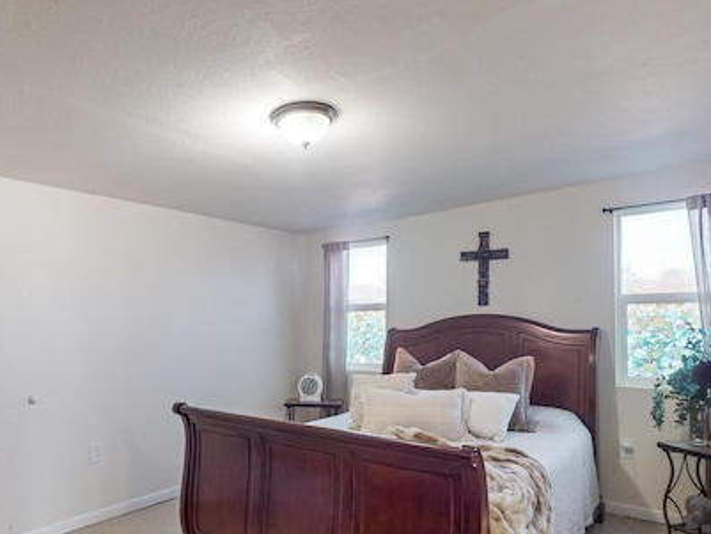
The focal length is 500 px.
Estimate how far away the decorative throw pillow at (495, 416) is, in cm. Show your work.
Edge pixels: (467, 399), (519, 399)
Physical span ≈ 30.4 cm
Apparent span = 519 − 467 = 52 px
Depth = focal length × physical span ÷ apparent span = 500 × 30.4 ÷ 52 = 292.3 cm
